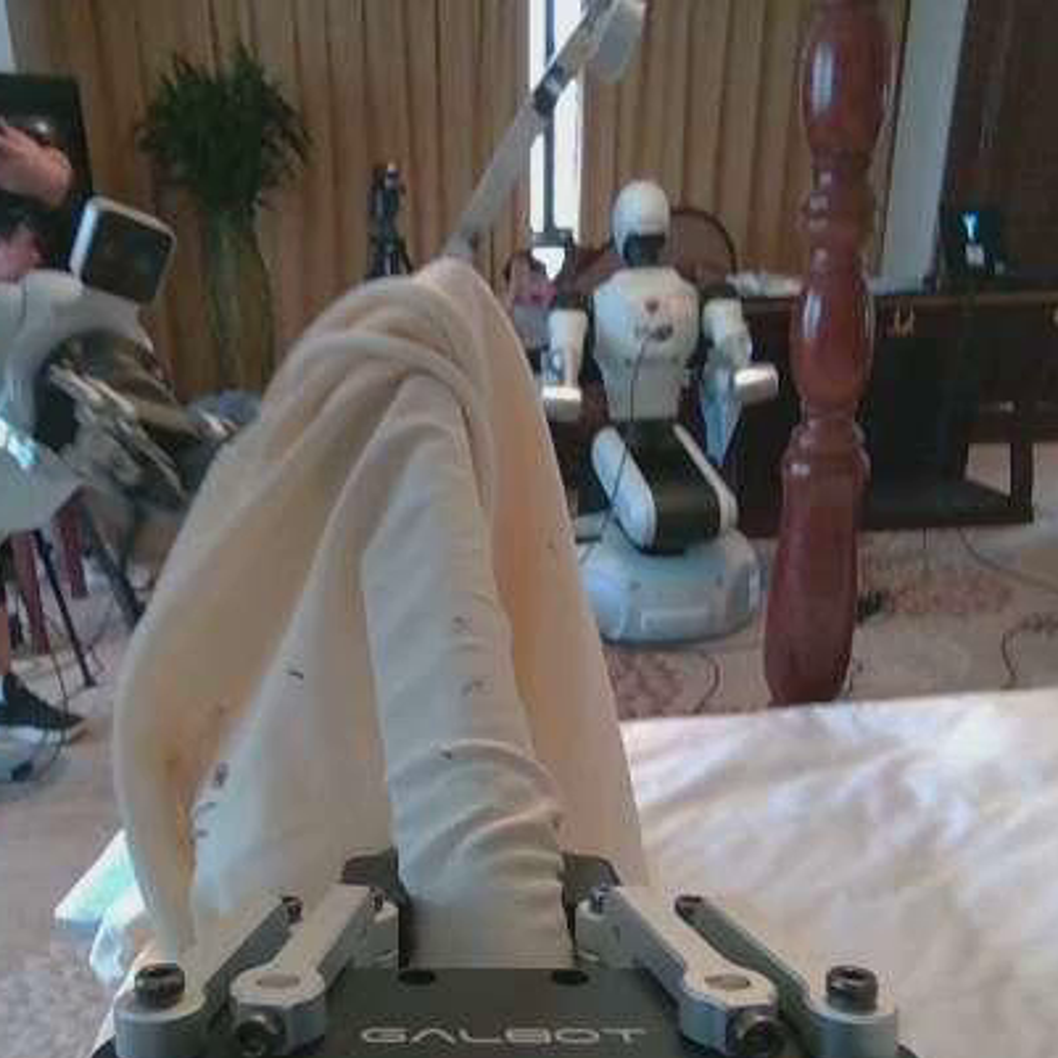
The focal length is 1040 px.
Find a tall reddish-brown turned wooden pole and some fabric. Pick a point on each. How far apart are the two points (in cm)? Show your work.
Tall reddish-brown turned wooden pole: pixel (827, 468), depth ≈ 108.5 cm
Fabric: pixel (1043, 858), depth ≈ 77.3 cm
Gap in the image plane ≈ 34.8 cm
Depth gap = 108.5 − 77.3 = 31.2 cm
Total distance = √(gap in the image plane² + depth gap²) = √(34.8² + 31.2²) = 46.7 cm
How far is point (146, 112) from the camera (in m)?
4.470
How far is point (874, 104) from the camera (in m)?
0.967
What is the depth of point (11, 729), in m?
2.248
